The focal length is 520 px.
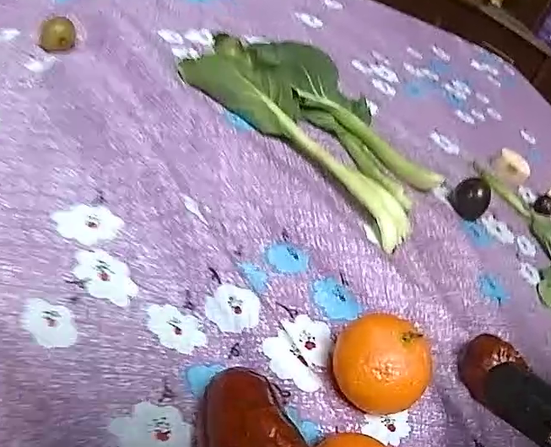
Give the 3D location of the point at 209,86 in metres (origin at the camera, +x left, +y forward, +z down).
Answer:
(0.036, 0.299, -0.082)

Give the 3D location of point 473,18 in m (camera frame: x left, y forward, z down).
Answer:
(-0.584, 1.364, -0.620)

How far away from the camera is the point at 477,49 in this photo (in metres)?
0.660

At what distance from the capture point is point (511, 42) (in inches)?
53.65

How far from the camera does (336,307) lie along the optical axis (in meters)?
0.211

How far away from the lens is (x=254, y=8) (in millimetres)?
463

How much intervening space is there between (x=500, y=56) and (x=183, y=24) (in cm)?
130.0

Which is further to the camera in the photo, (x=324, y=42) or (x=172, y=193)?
(x=324, y=42)

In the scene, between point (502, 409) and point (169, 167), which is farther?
point (169, 167)

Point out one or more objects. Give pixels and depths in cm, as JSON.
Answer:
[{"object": "bigger orange", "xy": [380, 362], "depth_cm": 16.8}]

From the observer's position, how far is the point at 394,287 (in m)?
0.232

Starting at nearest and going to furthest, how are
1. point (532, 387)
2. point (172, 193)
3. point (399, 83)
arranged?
point (532, 387), point (172, 193), point (399, 83)

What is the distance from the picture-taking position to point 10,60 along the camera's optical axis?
27.4 cm

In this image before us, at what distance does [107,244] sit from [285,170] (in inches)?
4.10

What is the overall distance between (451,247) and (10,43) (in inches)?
11.49

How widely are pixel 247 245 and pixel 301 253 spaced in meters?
0.024

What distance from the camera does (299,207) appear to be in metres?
0.245

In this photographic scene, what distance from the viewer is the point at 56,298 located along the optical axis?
0.169 m
